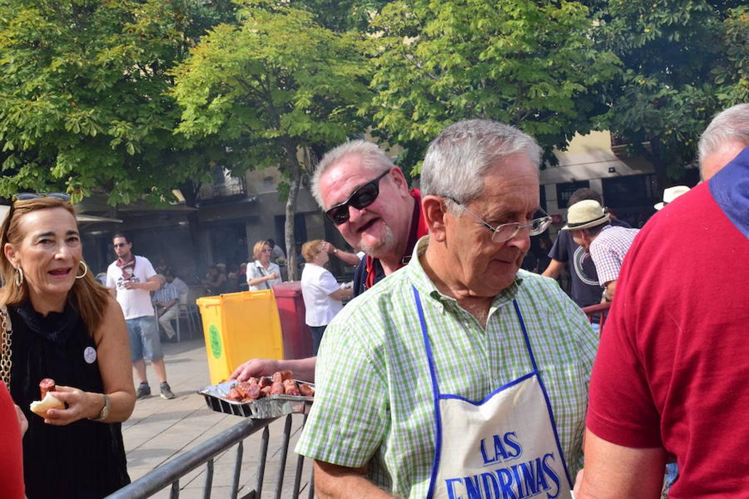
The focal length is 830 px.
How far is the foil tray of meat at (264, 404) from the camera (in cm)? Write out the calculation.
Edges: (198, 391), (307, 413)
True size ≈ 37.3 cm
Apparent size = √((307 − 198)² + (413 − 391)²) = 111 px
Distance from the camera = focal length × true size / apparent size = 830 × 37.3 / 111 = 278.9 cm
